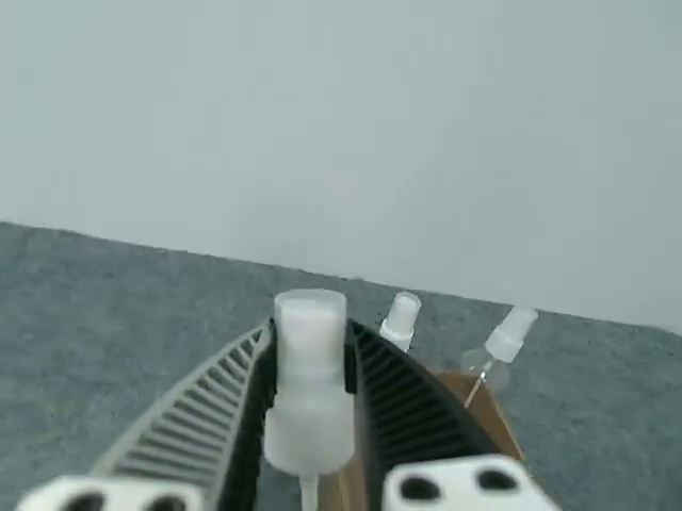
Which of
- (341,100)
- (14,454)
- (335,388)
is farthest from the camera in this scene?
(341,100)

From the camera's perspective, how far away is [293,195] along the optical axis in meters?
0.48

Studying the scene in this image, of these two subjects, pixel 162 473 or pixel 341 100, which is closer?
pixel 162 473

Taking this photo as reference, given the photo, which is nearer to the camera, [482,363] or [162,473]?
[162,473]

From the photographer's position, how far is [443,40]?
41.6 cm

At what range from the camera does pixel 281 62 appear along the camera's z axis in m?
0.40

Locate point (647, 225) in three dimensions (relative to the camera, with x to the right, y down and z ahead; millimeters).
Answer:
(375, -39, 588)

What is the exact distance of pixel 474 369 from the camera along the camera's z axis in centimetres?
37.4

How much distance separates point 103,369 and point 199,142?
206 mm

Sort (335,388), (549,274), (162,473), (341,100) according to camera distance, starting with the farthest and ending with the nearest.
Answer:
(549,274), (341,100), (335,388), (162,473)

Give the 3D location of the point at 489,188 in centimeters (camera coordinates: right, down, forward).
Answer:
(16.1, -7.3, 51.7)

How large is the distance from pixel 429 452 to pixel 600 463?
0.47 m

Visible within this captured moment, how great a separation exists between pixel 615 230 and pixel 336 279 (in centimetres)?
34.4

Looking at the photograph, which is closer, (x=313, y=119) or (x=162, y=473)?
(x=162, y=473)

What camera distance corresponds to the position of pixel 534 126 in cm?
47.9

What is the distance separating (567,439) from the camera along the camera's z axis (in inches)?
18.34

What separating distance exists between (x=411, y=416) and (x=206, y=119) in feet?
1.26

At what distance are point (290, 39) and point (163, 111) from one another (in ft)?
0.40

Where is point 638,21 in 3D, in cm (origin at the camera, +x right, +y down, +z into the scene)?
(26.8, -21.1, 43.0)

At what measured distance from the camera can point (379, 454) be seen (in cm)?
8.5

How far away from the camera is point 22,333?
36.5 centimetres

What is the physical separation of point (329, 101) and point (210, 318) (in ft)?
0.73

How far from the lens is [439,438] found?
0.09 meters
